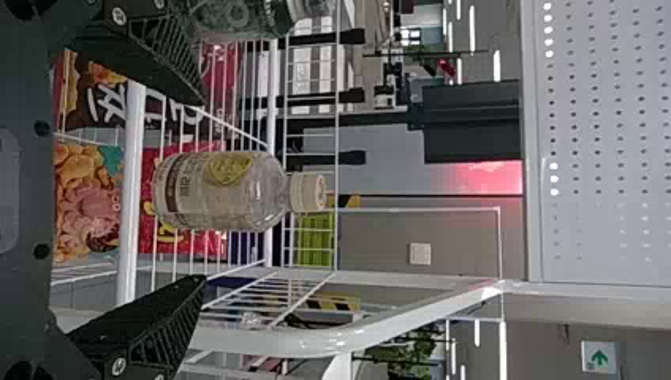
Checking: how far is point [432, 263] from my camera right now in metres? around 2.01m
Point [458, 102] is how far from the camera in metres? around 1.38m
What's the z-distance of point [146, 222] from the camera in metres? around 0.45m
